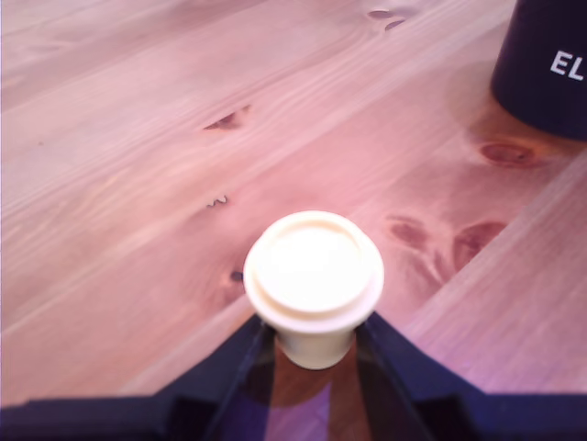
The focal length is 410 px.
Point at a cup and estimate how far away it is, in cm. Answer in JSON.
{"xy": [313, 273], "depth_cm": 10.3}
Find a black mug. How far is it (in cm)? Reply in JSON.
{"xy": [538, 82], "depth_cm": 18.8}
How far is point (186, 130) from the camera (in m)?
0.215
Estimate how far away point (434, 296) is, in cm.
14.7
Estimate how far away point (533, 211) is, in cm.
16.9
